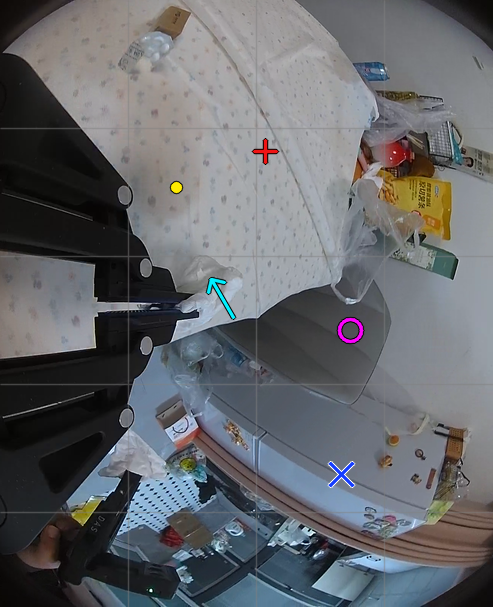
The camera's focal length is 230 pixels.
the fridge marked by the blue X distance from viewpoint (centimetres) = 68.8
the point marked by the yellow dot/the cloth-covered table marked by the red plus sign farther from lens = cloth-covered table marked by the red plus sign
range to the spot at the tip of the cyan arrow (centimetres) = 14.4
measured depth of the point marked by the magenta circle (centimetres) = 71.1
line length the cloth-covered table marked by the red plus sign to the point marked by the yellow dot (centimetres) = 14.2
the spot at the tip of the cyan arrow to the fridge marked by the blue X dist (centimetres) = 96.2
